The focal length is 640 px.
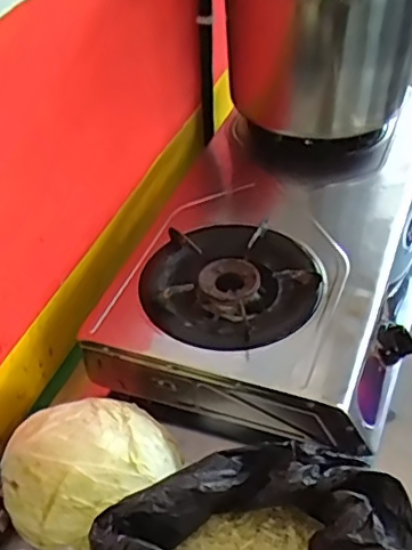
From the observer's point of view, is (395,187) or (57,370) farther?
(395,187)

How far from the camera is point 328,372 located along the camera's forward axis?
2.306 feet

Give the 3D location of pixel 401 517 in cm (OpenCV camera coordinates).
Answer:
(18.4, 22.6, 56.5)

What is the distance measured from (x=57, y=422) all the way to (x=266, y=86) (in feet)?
1.877

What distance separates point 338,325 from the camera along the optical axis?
753mm

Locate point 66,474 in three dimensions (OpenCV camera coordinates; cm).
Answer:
(-13.5, 19.2, 59.8)

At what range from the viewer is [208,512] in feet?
1.942

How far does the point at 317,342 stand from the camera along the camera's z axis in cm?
73.2

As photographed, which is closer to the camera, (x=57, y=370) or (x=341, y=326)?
(x=341, y=326)

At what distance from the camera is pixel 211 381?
70.7 centimetres

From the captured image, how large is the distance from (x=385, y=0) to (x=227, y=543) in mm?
674

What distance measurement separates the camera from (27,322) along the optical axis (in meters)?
0.761

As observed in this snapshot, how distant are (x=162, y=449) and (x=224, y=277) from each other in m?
0.248

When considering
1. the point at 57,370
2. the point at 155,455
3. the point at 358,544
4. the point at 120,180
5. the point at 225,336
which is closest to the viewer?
the point at 358,544

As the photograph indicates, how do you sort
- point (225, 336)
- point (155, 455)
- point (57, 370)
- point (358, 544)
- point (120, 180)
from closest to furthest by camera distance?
1. point (358, 544)
2. point (155, 455)
3. point (225, 336)
4. point (57, 370)
5. point (120, 180)

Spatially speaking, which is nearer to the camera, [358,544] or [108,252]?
[358,544]

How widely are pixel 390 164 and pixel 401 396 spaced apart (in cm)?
34.4

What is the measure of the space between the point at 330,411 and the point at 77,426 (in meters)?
0.268

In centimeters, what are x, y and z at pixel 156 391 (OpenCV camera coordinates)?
(-6.0, 14.2, 76.3)

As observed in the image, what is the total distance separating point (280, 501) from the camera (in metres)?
0.596

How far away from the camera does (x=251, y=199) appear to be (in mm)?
938

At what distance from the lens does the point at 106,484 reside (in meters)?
0.596

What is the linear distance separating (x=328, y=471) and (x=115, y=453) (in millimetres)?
212
